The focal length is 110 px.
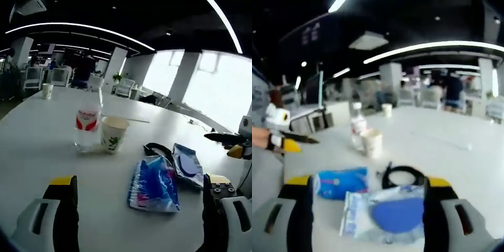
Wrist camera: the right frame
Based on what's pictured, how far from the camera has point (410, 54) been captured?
4270mm

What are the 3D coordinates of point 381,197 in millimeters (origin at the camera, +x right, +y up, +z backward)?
(10, -147, -198)

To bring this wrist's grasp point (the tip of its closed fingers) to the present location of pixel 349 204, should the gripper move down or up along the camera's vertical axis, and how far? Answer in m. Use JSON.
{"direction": "down", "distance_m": 0.090}

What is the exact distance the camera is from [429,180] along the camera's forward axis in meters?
0.088

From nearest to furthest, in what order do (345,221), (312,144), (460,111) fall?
(345,221) < (312,144) < (460,111)

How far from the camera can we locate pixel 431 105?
2.434 metres

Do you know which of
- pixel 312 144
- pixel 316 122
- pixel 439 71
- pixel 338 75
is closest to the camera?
pixel 312 144

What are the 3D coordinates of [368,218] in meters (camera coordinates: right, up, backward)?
(-0.013, -0.172, -0.154)

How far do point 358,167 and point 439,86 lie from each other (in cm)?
275.6

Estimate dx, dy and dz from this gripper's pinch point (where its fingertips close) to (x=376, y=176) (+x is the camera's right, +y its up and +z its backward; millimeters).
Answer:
(0, -79, -154)

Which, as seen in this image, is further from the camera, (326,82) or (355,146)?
(326,82)

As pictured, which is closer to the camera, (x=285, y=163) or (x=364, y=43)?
(x=285, y=163)

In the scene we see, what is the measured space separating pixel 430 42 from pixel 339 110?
3622mm

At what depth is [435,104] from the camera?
234.5 centimetres

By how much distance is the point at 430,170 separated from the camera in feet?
0.912

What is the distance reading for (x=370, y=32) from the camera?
2.245m

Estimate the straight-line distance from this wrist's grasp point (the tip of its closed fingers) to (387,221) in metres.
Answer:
0.114

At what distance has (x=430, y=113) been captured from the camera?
2.845 feet

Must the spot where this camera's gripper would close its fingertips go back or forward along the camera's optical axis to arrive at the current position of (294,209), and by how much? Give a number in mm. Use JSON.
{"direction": "back", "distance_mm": 85}

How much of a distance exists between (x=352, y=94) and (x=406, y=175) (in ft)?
14.722

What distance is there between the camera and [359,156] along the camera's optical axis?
377 millimetres

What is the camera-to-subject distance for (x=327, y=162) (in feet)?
1.136

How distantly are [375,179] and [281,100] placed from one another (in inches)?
184.15

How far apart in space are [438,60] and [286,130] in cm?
575.0

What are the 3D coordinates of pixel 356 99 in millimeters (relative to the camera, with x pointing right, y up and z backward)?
(-869, 1101, -4374)

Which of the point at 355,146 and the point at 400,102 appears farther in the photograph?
the point at 400,102

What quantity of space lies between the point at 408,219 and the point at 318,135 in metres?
0.603
